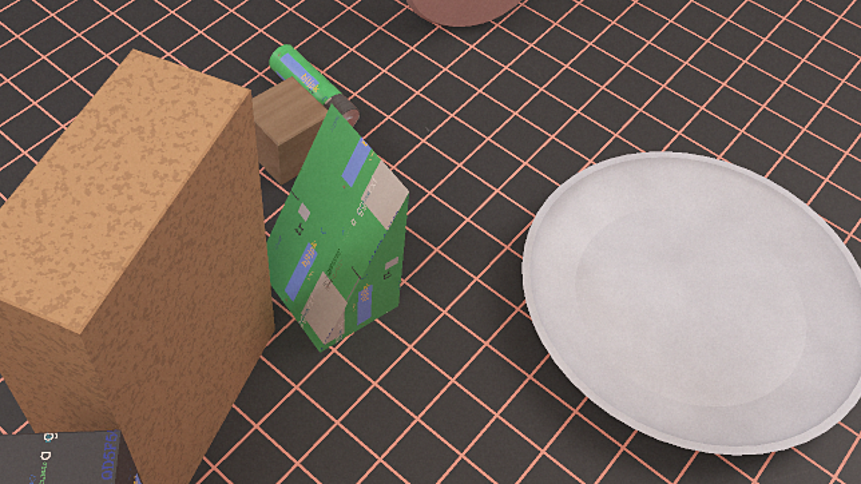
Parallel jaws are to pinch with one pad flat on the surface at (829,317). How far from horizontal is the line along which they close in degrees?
69
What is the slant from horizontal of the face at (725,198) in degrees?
22
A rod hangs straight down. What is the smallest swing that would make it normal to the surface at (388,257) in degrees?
90
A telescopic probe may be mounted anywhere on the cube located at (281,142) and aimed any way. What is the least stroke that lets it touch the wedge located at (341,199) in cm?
3.7
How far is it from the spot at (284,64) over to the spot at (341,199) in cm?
15.0
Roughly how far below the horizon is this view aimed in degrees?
56
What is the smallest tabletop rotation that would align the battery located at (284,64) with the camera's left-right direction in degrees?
49
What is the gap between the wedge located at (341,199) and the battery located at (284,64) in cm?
6.0
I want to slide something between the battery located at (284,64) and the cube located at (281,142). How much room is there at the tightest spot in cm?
0.9
